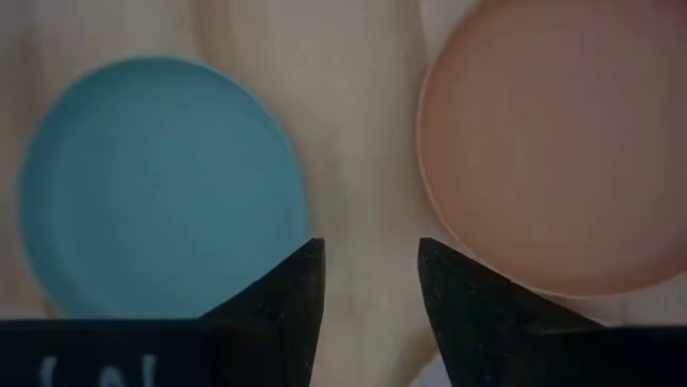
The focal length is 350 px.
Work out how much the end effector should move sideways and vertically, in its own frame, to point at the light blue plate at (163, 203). Left by 13.1 centimeters; down by 2.7 centimeters
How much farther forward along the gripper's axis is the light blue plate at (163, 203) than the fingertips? 11.7 centimeters
